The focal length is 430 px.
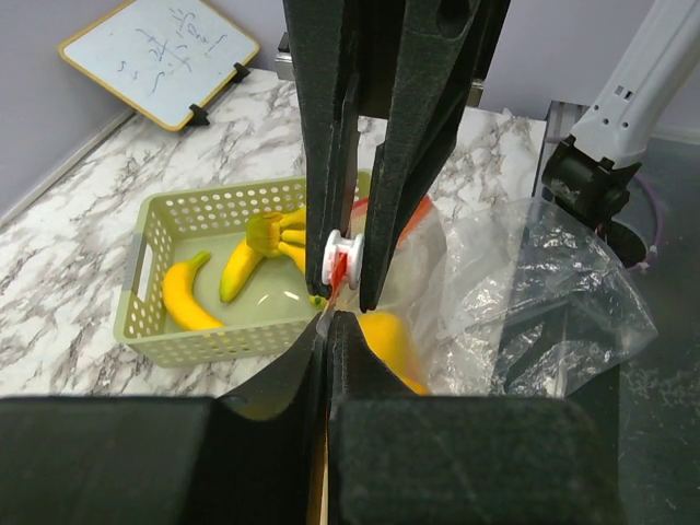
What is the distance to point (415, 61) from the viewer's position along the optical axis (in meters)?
0.106

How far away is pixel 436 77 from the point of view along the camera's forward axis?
0.106 m

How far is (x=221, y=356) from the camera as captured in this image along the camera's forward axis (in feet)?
1.545

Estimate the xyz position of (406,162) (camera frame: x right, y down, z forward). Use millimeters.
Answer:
(14, -28, 115)

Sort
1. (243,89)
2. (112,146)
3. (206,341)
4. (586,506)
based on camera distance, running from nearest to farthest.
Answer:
1. (586,506)
2. (206,341)
3. (112,146)
4. (243,89)

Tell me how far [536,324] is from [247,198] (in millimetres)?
384

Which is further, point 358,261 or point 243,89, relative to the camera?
point 243,89

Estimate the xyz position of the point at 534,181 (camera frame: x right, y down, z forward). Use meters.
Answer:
(0.269, -0.130, 0.638)

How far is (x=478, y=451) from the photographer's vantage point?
31 millimetres

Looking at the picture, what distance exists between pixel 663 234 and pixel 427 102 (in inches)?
23.61

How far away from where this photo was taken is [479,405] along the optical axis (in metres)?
0.033

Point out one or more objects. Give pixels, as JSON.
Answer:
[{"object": "perforated pale green tray", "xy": [165, 334]}]

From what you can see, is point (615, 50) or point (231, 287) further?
point (615, 50)

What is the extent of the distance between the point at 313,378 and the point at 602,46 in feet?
2.524

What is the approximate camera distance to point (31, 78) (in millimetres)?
638

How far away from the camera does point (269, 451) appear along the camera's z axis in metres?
0.047

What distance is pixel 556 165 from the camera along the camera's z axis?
1.566 ft

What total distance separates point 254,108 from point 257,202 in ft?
0.999
